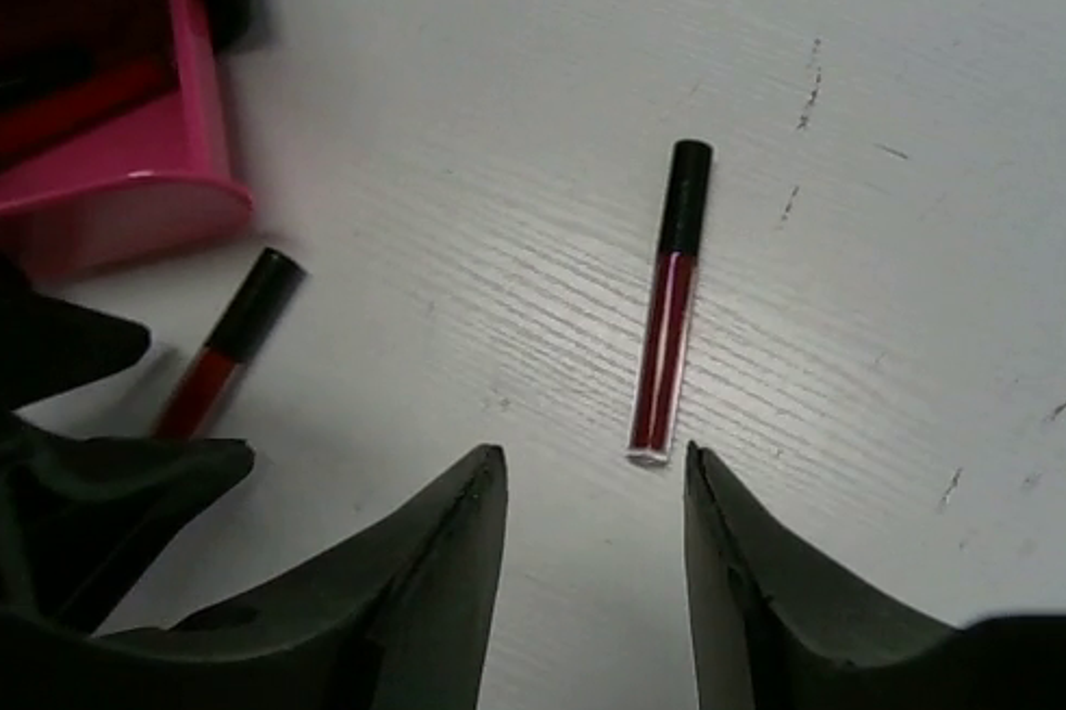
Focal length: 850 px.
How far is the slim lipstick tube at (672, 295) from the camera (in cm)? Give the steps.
Physical size ≈ 10.5 cm
Endpoints: (647, 464), (695, 142)
Size in the image = sqrt((695 - 647)^2 + (464 - 142)^2) = 326 px
Distance = focal length * physical size / size in the image = 850 * 10.5 / 326 = 27.4 cm
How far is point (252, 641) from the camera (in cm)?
6.7
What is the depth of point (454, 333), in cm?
28.2
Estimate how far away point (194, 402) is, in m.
0.28
